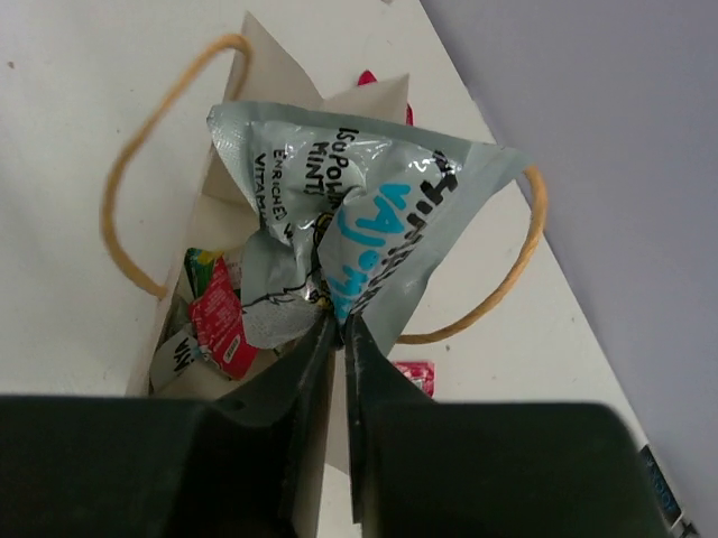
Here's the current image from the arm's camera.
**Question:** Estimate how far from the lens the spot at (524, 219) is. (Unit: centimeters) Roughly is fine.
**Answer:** Roughly 60 cm from the viewpoint.

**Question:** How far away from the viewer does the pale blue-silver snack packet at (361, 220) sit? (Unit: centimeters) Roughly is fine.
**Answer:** The depth is 12 cm.

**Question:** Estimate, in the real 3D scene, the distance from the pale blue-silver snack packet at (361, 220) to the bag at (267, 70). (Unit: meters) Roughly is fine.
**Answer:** It's about 0.13 m.

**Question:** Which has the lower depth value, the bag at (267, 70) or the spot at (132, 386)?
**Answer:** The bag at (267, 70) is in front.

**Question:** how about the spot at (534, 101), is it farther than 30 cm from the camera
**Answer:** yes

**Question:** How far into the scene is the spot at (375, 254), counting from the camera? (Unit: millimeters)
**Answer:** 122 mm.

